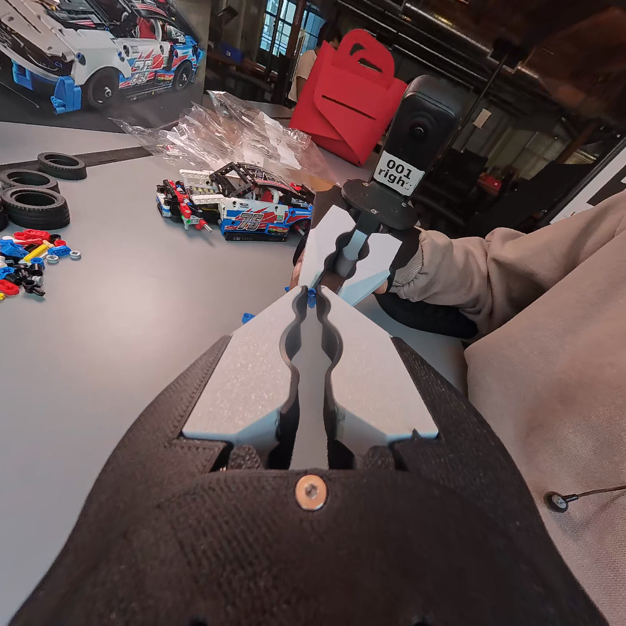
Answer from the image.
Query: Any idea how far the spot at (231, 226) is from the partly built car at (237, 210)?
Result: 2.3 centimetres
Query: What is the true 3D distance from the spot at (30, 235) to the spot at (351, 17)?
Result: 672.0 centimetres
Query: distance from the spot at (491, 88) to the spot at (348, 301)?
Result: 667.0 centimetres
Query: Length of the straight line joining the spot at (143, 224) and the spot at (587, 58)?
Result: 696.6 centimetres
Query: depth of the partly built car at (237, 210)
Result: 34.5 centimetres
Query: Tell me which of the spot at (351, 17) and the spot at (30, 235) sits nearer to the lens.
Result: the spot at (30, 235)
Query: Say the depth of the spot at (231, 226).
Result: 35.4 centimetres
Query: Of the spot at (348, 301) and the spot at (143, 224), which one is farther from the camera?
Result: the spot at (143, 224)
